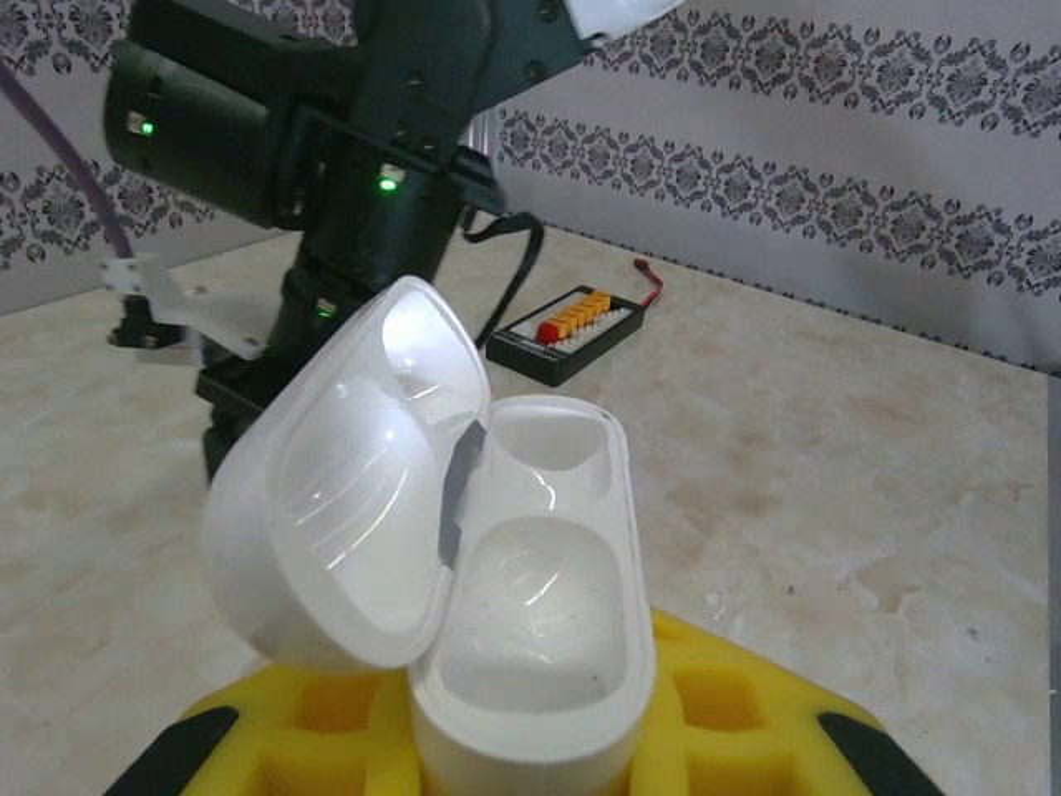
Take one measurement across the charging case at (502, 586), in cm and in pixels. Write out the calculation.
Physical size: about 4.2 cm
Opposite edges: (272, 403), (647, 702)
Size in pixels = sqrt((647 - 272)^2 + (702 - 403)^2) = 480 px
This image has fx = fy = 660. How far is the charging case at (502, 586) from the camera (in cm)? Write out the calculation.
Depth = focal length * physical size / size in pixels = 660 * 4.2 / 480 = 5.8 cm
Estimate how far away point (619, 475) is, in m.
0.08
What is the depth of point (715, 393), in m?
0.49
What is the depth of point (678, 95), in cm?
72.5
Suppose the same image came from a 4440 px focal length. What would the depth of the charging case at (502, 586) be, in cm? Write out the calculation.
Depth = focal length * physical size / size in pixels = 4440 * 4.2 / 480 = 38.9 cm
